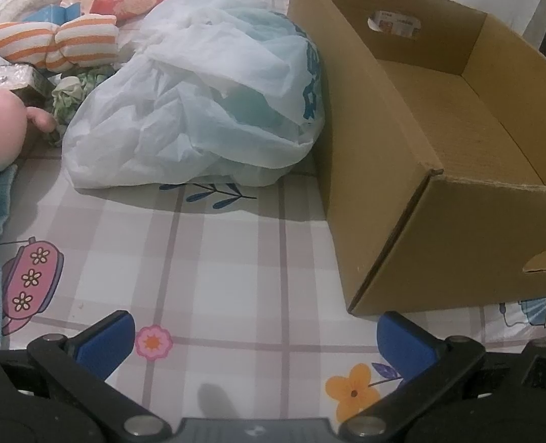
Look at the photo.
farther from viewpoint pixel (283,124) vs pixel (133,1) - Pixel (133,1)
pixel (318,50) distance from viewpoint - 28 centimetres
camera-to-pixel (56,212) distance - 25 centimetres
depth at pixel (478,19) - 41 centimetres
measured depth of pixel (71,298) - 21 centimetres
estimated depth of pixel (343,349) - 21 centimetres
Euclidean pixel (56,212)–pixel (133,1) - 43 centimetres
